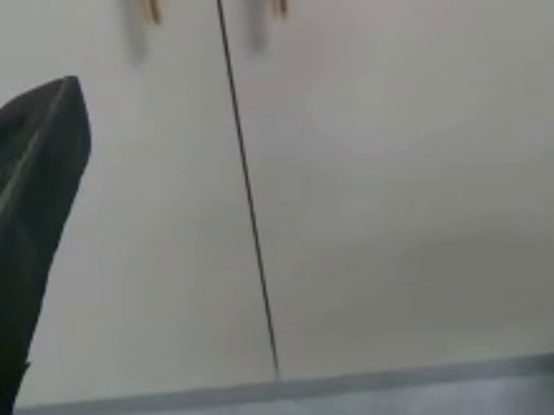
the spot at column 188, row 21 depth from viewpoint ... 21.4 inches.
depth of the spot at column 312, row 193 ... 26.2 inches.
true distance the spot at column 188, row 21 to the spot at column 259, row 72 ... 2.5 inches.
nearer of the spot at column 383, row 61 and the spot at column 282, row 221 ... The spot at column 383, row 61.
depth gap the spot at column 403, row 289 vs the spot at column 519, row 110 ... 5.7 inches.
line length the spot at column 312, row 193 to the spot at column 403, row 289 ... 6.1 inches.
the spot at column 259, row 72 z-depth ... 22.7 inches.
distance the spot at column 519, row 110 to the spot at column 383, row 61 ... 4.7 inches.
